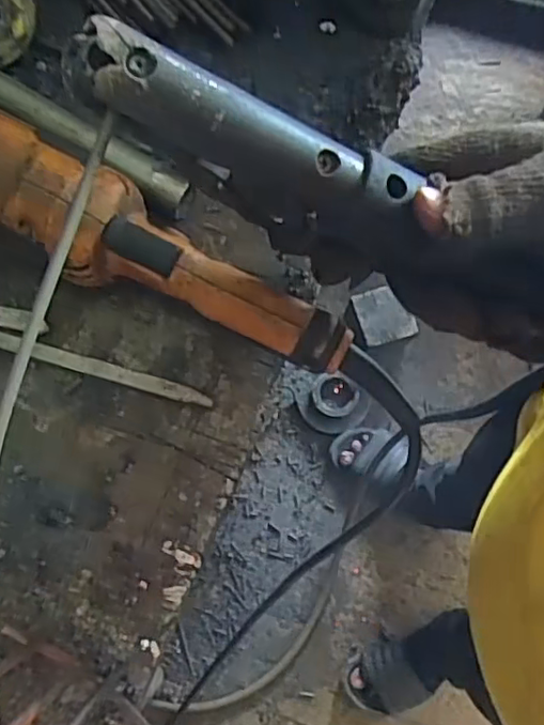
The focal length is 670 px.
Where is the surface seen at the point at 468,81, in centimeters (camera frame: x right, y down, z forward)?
(39.5, -56.4, 135.6)

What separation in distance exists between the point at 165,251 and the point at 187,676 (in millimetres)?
1000

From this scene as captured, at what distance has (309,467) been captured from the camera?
1.210m

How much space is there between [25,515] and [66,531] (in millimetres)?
24

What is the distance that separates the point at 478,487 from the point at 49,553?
79.7 centimetres

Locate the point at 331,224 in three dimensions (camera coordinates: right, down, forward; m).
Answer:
(0.023, -0.054, 0.263)

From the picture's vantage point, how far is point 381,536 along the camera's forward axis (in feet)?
3.871

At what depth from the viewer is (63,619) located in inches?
12.98

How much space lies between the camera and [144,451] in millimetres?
354

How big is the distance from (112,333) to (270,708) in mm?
966

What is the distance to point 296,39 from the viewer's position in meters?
0.406

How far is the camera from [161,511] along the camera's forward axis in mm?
345

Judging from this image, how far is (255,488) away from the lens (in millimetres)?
1199

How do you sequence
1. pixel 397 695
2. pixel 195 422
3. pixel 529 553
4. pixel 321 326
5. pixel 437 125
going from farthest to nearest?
pixel 437 125
pixel 397 695
pixel 195 422
pixel 321 326
pixel 529 553

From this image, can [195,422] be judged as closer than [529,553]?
No

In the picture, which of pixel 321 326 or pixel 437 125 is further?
pixel 437 125

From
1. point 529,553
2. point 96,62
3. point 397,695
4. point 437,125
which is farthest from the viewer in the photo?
point 437,125

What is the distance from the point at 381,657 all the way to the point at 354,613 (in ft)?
0.275

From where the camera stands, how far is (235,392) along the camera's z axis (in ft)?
1.183

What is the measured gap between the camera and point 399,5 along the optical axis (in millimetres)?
392

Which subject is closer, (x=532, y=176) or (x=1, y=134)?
(x=532, y=176)

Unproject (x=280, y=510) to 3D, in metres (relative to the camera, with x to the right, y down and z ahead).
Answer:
(0.015, 0.266, 1.193)

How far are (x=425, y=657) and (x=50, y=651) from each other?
0.873 m
